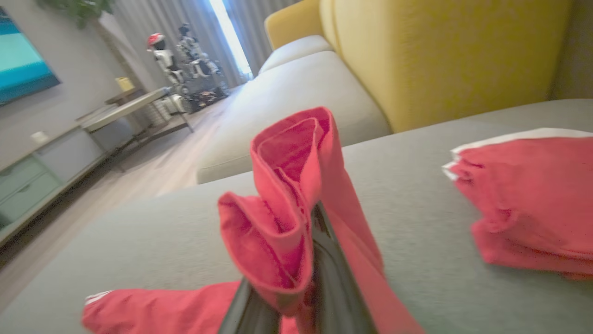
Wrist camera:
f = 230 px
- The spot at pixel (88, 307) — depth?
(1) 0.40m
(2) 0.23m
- 2
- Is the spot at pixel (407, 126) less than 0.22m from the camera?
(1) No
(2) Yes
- 1
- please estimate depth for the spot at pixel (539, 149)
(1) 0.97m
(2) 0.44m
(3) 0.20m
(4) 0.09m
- 3
